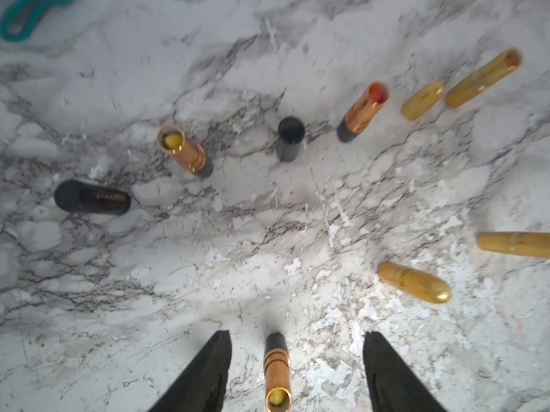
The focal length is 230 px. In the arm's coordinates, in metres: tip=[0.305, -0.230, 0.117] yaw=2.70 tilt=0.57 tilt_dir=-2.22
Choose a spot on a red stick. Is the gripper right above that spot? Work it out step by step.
Red stick: pixel (362, 110)
Spot straight below the gripper: (279, 283)
Gap right in the image ≈ 0.055 m
Gap up in the image ≈ 0.121 m
Image right, in the arm's axes = (cos(yaw), sin(yaw)) = (cos(2.70), sin(2.70)) = (-0.904, 0.427)
Image up, in the arm's axes = (-sin(yaw), cos(yaw)) = (-0.427, -0.904)
Move = gap right × image right + gap up × image up = 0.055 × (-0.904, 0.427) + 0.121 × (-0.427, -0.904) = (-0.101, -0.086) m
New position = tip + move = (0.305, -0.230) + (-0.101, -0.086) = (0.204, -0.316) m
Distance to move = √((-0.101)² + (-0.086)²) = 0.133 m
Lined up (within 0.02 m)? 0.133 ≥ 0.02, so no
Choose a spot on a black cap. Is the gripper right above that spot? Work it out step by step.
Black cap: pixel (290, 139)
Spot straight below the gripper: (279, 283)
Gap right in the image ≈ 0.005 m
Gap up in the image ≈ 0.103 m
Image right, in the arm's axes = (cos(yaw), sin(yaw)) = (cos(2.70), sin(2.70)) = (-0.904, 0.427)
Image up, in the arm's axes = (-sin(yaw), cos(yaw)) = (-0.427, -0.904)
Move = gap right × image right + gap up × image up = 0.005 × (-0.904, 0.427) + 0.103 × (-0.427, -0.904) = (-0.049, -0.091) m
New position = tip + move = (0.305, -0.230) + (-0.049, -0.091) = (0.256, -0.321) m
Distance to move = √((-0.049)² + (-0.091)²) = 0.103 m
Lined up (within 0.02 m)? 0.103 ≥ 0.02, so no
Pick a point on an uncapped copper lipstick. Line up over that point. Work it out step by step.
Uncapped copper lipstick: pixel (277, 370)
Spot straight below the gripper: (279, 283)
Gap right in the image ≈ -0.005 m
Gap up in the image ≈ -0.044 m
Image right, in the arm's axes = (cos(yaw), sin(yaw)) = (cos(2.70), sin(2.70)) = (-0.904, 0.427)
Image up, in the arm's axes = (-sin(yaw), cos(yaw)) = (-0.427, -0.904)
Move = gap right × image right + gap up × image up = -0.005 × (-0.904, 0.427) + (-0.044) × (-0.427, -0.904) = (0.023, 0.038) m
New position = tip + move = (0.305, -0.230) + (0.023, 0.038) = (0.328, -0.192) m
Distance to move = √(0.023² + 0.038²) = 0.044 m
Lined up before the move (within 0.02 m)? 0.044 ≥ 0.02, so no
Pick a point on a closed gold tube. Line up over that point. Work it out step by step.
Closed gold tube: pixel (531, 244)
Spot straight below the gripper: (279, 283)
Gap right in the image ≈ 0.193 m
Gap up in the image ≈ 0.032 m
Image right, in the arm's axes = (cos(yaw), sin(yaw)) = (cos(2.70), sin(2.70)) = (-0.904, 0.427)
Image up, in the arm's axes = (-sin(yaw), cos(yaw)) = (-0.427, -0.904)
Move = gap right × image right + gap up × image up = 0.193 × (-0.904, 0.427) + 0.032 × (-0.427, -0.904) = (-0.188, 0.053) m
New position = tip + move = (0.305, -0.230) + (-0.188, 0.053) = (0.117, -0.177) m
Distance to move = √((-0.188)² + 0.053²) = 0.195 m
Lined up before the move (within 0.02 m)? 0.195 ≥ 0.02, so no
